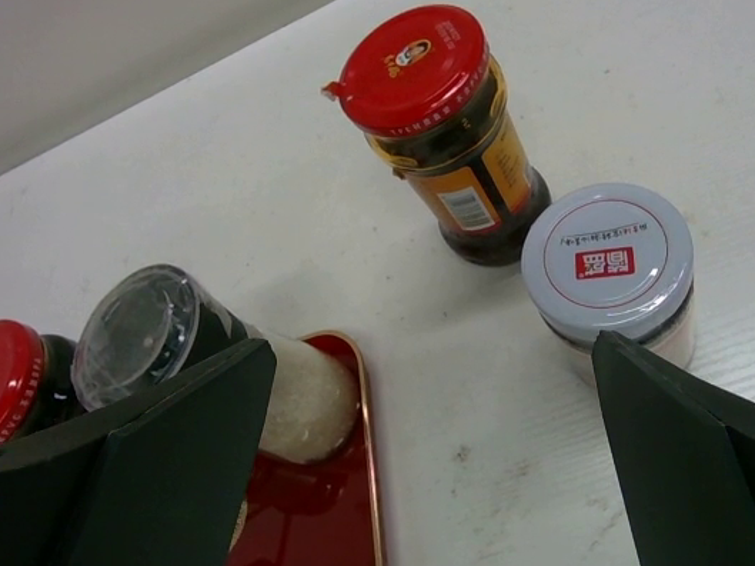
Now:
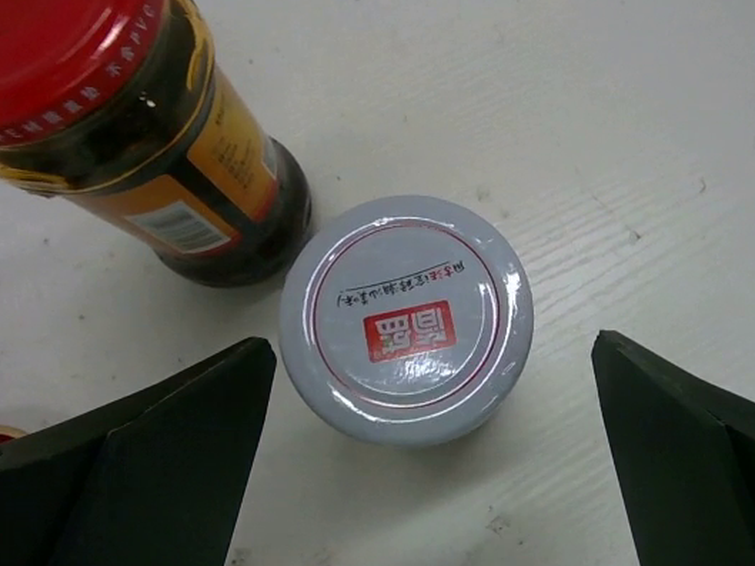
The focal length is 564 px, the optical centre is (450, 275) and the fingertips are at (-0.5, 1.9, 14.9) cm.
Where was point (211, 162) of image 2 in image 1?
[494, 163]
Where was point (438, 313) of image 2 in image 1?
[625, 254]
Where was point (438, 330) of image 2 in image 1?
[623, 264]
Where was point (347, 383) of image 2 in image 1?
[559, 290]
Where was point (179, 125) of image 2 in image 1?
[481, 136]
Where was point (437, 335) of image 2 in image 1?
[622, 267]
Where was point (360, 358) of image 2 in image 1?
[570, 276]
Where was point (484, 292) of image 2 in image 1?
[659, 245]
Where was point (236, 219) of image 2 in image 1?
[500, 208]
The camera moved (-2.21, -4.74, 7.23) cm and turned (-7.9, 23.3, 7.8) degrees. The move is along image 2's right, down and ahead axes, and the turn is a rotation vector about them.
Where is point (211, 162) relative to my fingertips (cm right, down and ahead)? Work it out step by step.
Match in image 1: (494, 163)
Lens distortion: small
With the camera's turn undone = (494, 163) rotated by (7.9, -23.3, -7.8) degrees = (231, 80)
Parallax in y = 80 - 162 = -82 px
Pixels from centre = 80 - 275 = -195 px
Depth = (focal length · move down - pixels from centre · move ahead) / parallax = (564 · (-4.74) - (-195) · 7.23) / (-82) = (-2673.36 - (-1409.85)) / (-82) = -1263.51 / (-82) = 15.4 cm
Right of the camera = (x - centre x) · depth / focal length = (211 - 450) · 15.4 / 564 = -6.5 cm
Down from the camera = (y - centre y) · depth / focal length = (162 - 275) · 15.4 / 564 = -3.1 cm
Offset = (right, down, depth) - fingertips = (-6.5, -3.1, 15.4) - (-0.5, 1.9, 14.9) = (-6.0, -5.0, 0.5) cm
Would closing now pinch that exact spot? no
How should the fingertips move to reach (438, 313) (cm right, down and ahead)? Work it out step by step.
Match in image 1: (625, 254)
Lens distortion: small
With the camera's turn undone = (625, 254) rotated by (7.9, -23.3, -7.8) degrees = (382, 169)
Parallax in y = 169 - 313 = -144 px
Pixels from centre = 169 - 275 = -106 px
Depth = (focal length · move down - pixels from centre · move ahead) / parallax = (564 · (-4.74) - (-106) · 7.23) / (-144) = (-2673.36 - (-766.38)) / (-144) = -1906.98 / (-144) = 13.2 cm
Right of the camera = (x - centre x) · depth / focal length = (438 - 450) · 13.2 / 564 = -0.3 cm
Down from the camera = (y - centre y) · depth / focal length = (313 - 275) · 13.2 / 564 = 0.9 cm
Offset = (right, down, depth) - fingertips = (-0.3, 0.9, 13.2) - (-0.5, 1.9, 14.9) = (0.2, -1.0, -1.7) cm
Would closing now pinch that exact spot? no
